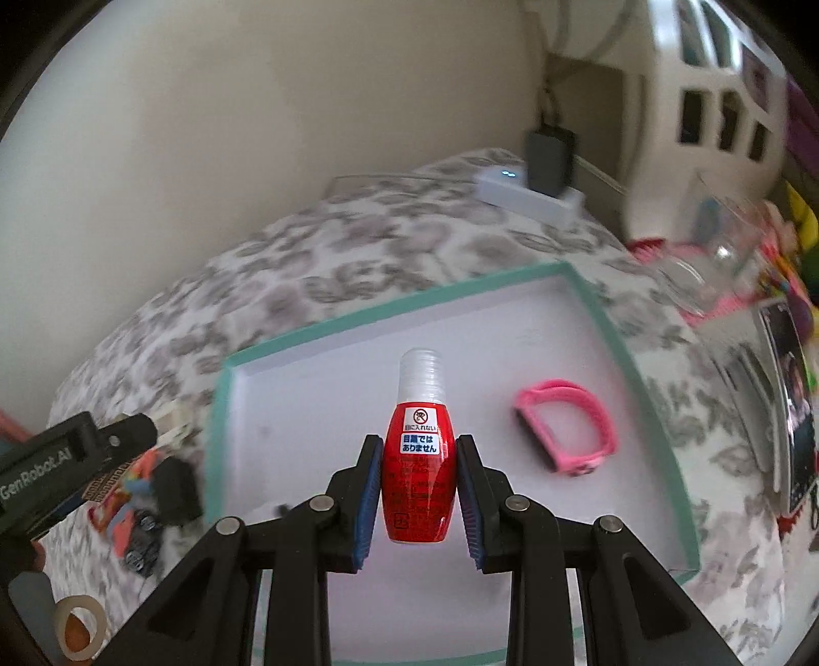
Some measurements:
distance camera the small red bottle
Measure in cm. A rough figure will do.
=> around 10 cm
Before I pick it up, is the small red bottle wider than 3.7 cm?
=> no
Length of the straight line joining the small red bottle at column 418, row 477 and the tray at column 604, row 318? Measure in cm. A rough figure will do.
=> around 16 cm
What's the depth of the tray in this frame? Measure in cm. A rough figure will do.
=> around 18 cm
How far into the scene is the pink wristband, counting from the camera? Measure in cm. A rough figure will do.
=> around 18 cm
